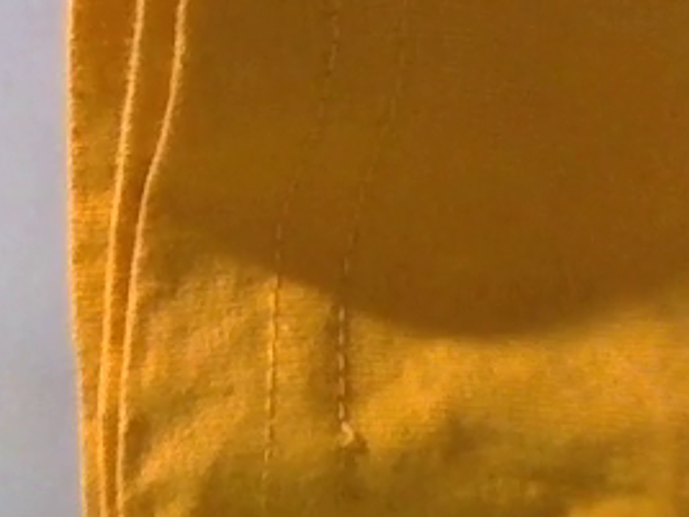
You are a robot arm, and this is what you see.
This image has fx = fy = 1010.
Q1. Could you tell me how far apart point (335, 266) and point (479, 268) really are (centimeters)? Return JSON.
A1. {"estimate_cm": 1.5}

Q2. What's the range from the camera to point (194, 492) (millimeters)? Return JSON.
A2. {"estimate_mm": 93}

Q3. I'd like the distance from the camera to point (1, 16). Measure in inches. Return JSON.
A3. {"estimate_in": 3.9}

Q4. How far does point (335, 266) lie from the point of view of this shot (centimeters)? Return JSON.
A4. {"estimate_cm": 9.7}

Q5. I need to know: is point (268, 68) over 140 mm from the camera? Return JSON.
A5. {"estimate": false}

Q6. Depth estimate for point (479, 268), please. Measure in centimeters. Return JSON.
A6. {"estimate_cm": 10.2}

